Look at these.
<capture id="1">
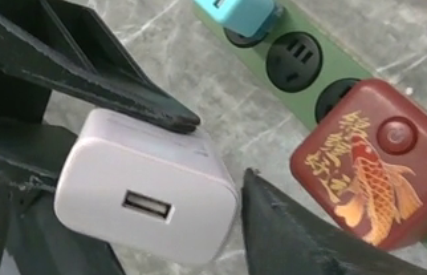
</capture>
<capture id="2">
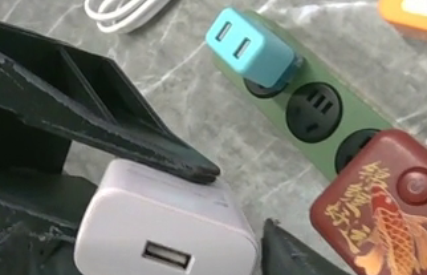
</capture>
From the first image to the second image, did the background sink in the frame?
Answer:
yes
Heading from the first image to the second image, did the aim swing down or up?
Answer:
up
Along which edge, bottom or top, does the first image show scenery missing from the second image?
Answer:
bottom
